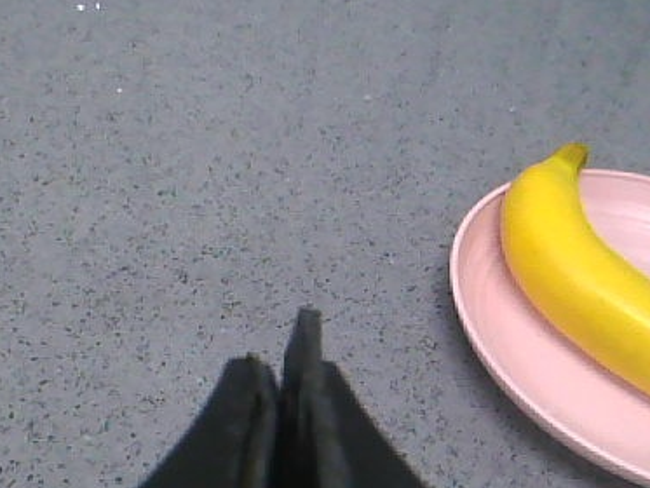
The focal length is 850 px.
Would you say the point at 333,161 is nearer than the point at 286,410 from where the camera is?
No

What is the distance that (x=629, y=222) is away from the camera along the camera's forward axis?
458mm

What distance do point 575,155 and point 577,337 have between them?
111 mm

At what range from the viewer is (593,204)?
0.458 m

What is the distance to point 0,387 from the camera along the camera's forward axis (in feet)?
1.138

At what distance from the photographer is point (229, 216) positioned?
441 mm

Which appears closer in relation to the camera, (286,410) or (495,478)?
(286,410)

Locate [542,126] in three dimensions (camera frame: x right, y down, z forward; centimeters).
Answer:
(13.7, -7.4, 54.4)

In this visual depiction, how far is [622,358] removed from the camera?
37.4cm

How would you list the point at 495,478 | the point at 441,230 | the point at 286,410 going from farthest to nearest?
the point at 441,230
the point at 495,478
the point at 286,410

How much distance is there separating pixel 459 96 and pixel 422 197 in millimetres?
113

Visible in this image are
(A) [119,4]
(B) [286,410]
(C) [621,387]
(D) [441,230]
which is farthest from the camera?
(A) [119,4]

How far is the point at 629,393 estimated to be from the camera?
388mm

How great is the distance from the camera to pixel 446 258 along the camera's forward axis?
0.441 meters

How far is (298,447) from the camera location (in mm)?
104

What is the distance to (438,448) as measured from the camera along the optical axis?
0.355m

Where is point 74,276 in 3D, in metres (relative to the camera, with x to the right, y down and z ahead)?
(-0.117, 0.015, 0.396)

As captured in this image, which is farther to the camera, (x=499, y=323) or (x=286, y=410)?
(x=499, y=323)

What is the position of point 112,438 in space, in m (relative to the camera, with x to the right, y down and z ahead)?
(-0.084, 0.077, 0.337)

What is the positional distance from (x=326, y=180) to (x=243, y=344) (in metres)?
0.129

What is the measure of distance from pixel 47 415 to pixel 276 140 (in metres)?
0.218

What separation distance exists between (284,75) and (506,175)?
0.155 m

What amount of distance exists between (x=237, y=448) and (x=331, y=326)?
0.301m
